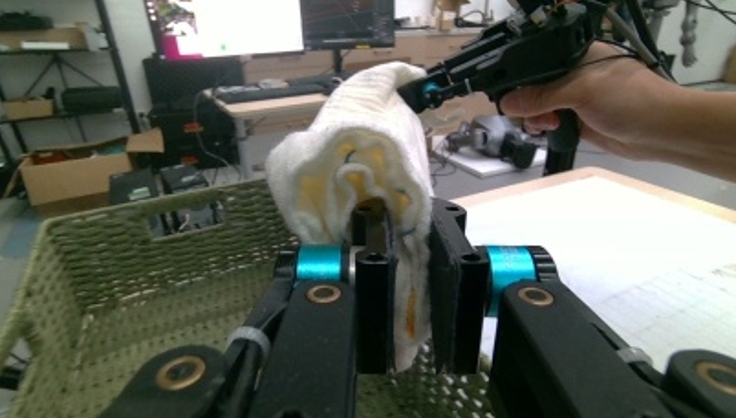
Query: Of point (692, 81) and point (178, 118), which sits deeper in the scene?
(A) point (178, 118) (B) point (692, 81)
Result: B
Query: Which object lies further away from the lens, point (11, 61) or point (718, 156)?
(A) point (718, 156) (B) point (11, 61)
Result: B
Query: Camera-to-point (130, 244) range?
(A) 1.33 m (B) 0.43 m (C) 2.33 m (D) 0.76 m
Result: B
